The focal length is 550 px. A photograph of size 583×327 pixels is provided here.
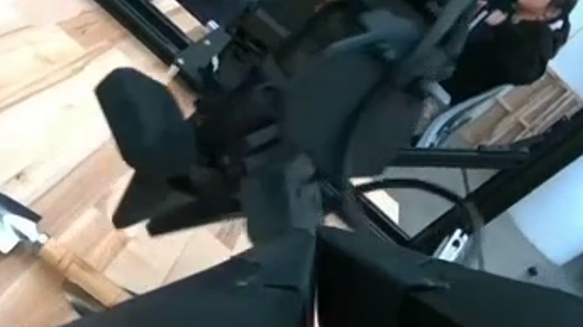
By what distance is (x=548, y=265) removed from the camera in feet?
13.752

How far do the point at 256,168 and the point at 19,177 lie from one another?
0.233m

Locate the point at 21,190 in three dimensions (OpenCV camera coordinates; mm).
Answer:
(-217, 22, 428)

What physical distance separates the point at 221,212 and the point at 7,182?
0.667 feet

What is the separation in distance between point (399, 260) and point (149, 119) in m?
0.239

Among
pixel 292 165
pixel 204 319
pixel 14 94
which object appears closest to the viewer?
pixel 204 319

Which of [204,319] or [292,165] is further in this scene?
[292,165]

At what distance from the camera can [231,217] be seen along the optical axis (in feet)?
1.113

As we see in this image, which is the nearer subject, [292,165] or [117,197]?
[292,165]

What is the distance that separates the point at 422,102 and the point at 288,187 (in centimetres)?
8.9

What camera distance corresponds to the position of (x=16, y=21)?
0.565 metres

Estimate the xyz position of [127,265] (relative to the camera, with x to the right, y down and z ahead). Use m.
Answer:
(-0.138, 0.085, 0.455)

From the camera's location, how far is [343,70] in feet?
0.962

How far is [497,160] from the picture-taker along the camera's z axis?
699mm

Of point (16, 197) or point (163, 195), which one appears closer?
point (163, 195)

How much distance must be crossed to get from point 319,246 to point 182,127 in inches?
9.26

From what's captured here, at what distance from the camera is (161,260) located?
48.6 cm

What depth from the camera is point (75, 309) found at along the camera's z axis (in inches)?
15.44

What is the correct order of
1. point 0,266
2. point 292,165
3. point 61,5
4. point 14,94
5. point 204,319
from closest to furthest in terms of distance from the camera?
1. point 204,319
2. point 292,165
3. point 0,266
4. point 14,94
5. point 61,5

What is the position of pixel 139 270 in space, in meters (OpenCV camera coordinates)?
(-0.129, 0.090, 0.460)

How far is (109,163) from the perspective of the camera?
1.708 ft

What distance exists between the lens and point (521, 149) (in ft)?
2.283

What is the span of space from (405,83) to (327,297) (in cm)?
22.8
